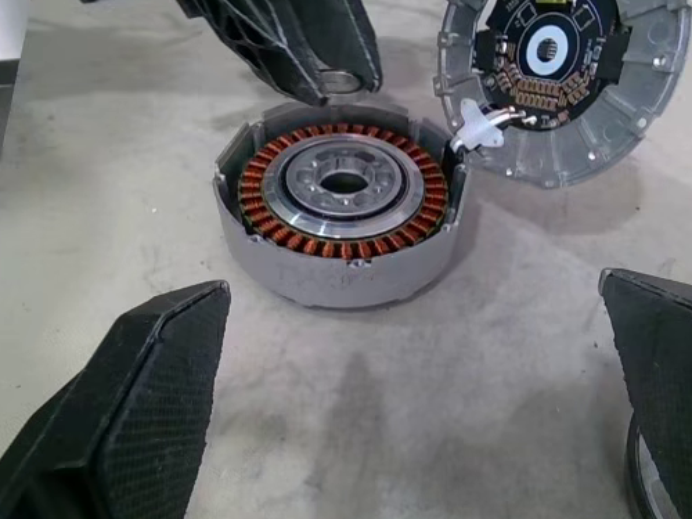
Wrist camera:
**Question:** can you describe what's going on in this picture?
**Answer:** an opened-up motor sits on a bare grey surface, with copper windings packed around a metal hub. a clear round cover with a dark circuit board on it lies off to the upper right. black gripper parts poke in from the edges of the view.

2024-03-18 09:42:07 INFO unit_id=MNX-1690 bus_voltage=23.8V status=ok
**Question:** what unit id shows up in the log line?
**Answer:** the unit id is MNX-1690.

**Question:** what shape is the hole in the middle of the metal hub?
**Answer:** round

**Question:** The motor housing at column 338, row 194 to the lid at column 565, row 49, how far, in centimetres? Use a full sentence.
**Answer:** The real-world distance between the motor housing at column 338, row 194 and the lid at column 565, row 49 is approximately 9 cm.

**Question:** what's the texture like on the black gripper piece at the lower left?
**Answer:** it has a fine ridged, grid-like texture on its side.

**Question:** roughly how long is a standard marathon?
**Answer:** a marathon is about 42.2 kilometres, or 26.2 miles.

